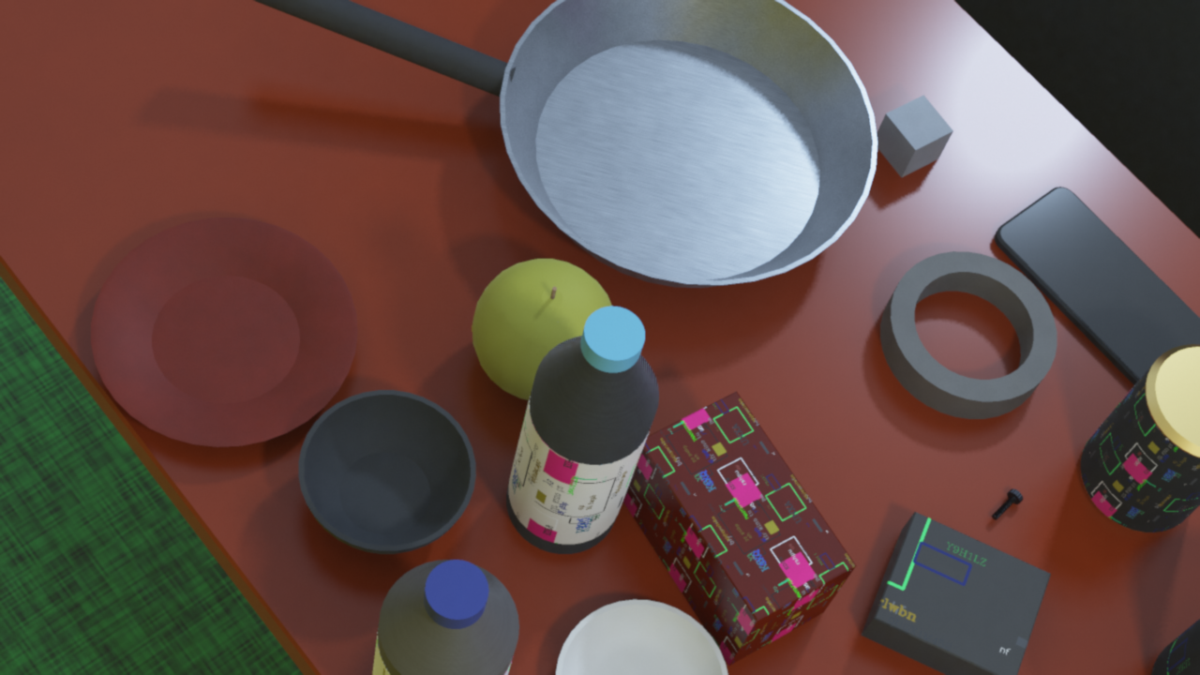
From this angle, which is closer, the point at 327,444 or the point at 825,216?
the point at 327,444

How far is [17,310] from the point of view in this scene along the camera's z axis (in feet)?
6.970

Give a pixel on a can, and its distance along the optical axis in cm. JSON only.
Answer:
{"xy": [1149, 448], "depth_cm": 107.0}

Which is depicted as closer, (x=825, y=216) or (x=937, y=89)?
(x=825, y=216)

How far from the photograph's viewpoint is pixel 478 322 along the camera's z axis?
3.564 feet

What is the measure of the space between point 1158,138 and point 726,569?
645mm

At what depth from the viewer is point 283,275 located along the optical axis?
1.131 metres

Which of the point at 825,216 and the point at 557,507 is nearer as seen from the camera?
the point at 557,507

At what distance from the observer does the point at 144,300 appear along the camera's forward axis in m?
1.110

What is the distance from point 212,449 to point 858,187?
427mm

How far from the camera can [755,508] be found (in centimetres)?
103.0

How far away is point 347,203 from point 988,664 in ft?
1.548

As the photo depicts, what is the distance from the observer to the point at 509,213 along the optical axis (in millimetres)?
1186

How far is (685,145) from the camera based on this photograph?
4.020 feet

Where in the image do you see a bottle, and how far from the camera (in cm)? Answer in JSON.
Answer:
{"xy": [582, 434], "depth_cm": 95.4}

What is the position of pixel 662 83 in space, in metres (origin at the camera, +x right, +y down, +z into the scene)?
(0.041, -0.167, 1.247)

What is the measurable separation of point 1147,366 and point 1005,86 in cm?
22.5

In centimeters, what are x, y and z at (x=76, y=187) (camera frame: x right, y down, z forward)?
(-31.8, -9.1, 115.1)

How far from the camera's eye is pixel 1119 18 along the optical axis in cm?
143.0
